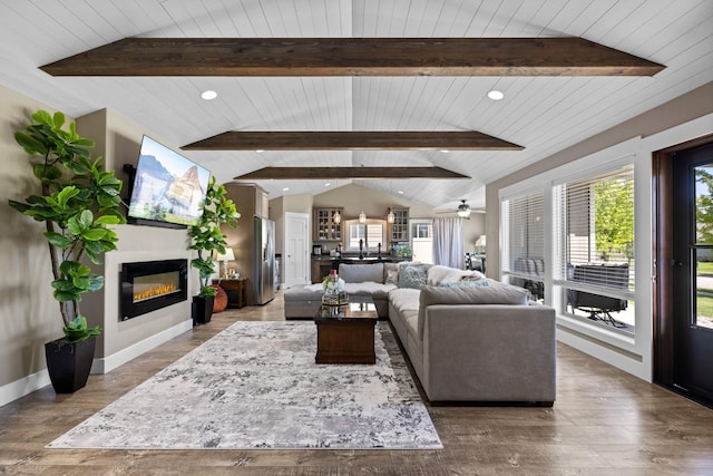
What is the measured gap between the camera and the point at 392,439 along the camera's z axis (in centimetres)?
215

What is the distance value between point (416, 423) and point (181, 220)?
143 inches

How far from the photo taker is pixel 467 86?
12.1 ft

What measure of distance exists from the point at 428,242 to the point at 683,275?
865 centimetres

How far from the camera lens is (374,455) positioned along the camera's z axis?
6.61 feet

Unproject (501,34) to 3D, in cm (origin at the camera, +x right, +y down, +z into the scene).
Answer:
(108, -151, 273)

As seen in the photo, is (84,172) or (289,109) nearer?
(84,172)

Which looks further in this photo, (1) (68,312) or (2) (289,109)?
(2) (289,109)

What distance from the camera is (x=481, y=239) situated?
1146 cm

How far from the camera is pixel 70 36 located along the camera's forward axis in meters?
2.51

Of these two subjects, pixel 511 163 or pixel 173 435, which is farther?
pixel 511 163

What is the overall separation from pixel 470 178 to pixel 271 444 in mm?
5903

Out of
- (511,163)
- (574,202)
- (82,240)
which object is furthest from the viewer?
(511,163)

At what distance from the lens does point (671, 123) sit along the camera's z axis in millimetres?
2926

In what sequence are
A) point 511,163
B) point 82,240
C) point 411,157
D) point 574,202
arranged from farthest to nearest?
point 411,157
point 511,163
point 574,202
point 82,240

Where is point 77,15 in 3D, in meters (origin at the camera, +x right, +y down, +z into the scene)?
(-1.80, -1.44, 2.37)

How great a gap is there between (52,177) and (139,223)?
1.00 meters

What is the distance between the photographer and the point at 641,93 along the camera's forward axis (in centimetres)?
298

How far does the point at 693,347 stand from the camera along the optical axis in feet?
9.43

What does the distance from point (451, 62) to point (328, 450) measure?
2.71 m

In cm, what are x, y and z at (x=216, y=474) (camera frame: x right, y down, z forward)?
(-71, 119, 186)

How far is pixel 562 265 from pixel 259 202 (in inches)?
213

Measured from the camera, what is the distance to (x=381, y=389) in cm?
290
